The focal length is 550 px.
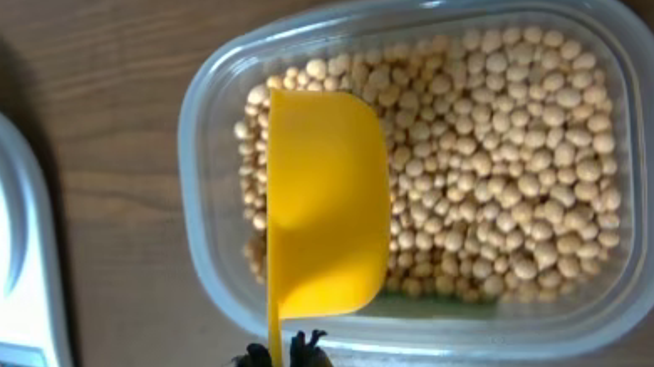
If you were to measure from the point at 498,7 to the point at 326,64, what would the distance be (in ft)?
0.205

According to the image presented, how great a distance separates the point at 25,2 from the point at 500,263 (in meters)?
0.312

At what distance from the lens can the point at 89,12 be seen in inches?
12.06

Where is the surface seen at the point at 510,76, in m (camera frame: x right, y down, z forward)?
(0.059, -0.035, 0.187)

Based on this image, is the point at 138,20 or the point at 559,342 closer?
the point at 559,342

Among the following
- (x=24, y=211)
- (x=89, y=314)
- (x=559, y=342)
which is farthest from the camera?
(x=89, y=314)

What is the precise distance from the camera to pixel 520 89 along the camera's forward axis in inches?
7.37

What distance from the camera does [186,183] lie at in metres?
0.210

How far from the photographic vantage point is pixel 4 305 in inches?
12.75

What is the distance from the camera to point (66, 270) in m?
0.333

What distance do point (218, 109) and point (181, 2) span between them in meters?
0.104

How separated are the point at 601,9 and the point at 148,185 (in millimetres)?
234

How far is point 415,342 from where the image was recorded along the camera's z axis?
0.185 metres

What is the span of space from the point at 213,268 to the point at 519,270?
111mm

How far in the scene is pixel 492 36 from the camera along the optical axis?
184 millimetres

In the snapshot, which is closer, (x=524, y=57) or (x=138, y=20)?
(x=524, y=57)

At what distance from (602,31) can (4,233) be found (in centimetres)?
30.9

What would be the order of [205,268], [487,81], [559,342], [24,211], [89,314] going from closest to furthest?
[559,342], [487,81], [205,268], [24,211], [89,314]

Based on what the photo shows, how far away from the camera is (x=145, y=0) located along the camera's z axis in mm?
293

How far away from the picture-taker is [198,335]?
0.303 meters

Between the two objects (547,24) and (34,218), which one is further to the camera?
(34,218)

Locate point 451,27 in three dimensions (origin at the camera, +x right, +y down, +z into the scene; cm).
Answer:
(4.0, -5.0, 18.3)

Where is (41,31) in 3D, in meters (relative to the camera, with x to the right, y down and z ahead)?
(-0.177, -0.095, 0.320)
